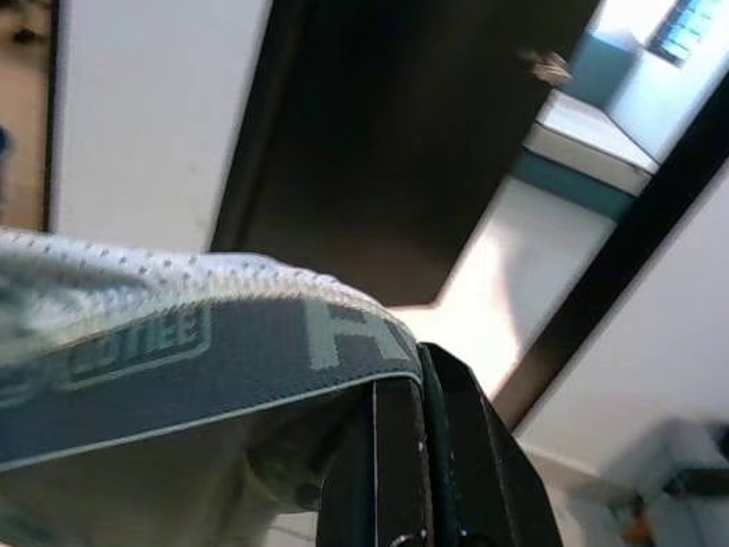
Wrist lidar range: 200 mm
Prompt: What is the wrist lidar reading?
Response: The wrist lidar reads 200 mm.

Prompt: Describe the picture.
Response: A black gripper is at a light dotted garment with a dark printed elastic band, with a dark open door and a bright white-walled room behind it.

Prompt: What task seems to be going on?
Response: Handling a piece of clothing

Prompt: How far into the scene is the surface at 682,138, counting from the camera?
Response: 1018 millimetres

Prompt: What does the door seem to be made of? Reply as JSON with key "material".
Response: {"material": "wood"}

